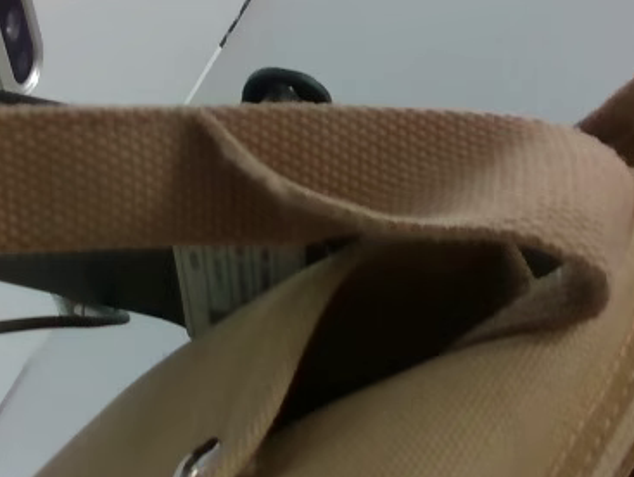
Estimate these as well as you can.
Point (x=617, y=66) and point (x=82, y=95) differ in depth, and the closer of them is point (x=617, y=66).
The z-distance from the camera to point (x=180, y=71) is 0.848 m.
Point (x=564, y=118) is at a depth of 0.674 m.
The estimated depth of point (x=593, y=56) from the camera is 0.686 m.
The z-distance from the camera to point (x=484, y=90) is 0.714 m.
